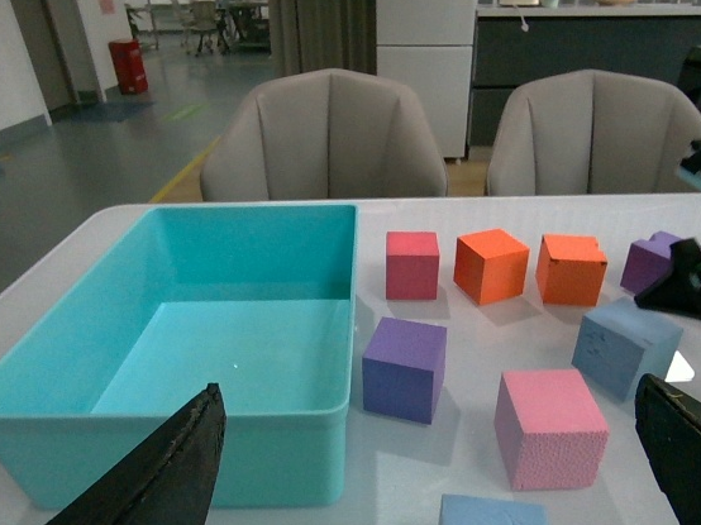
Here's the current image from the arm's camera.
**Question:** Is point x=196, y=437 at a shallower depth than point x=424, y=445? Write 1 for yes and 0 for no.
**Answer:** 1

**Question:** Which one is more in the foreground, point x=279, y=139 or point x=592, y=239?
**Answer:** It's point x=592, y=239.

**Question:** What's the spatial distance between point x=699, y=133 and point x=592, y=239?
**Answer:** Straight line: 0.632 m.

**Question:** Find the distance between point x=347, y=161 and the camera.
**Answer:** Looks like 1.069 m.

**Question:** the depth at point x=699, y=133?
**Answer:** That's 0.980 m.

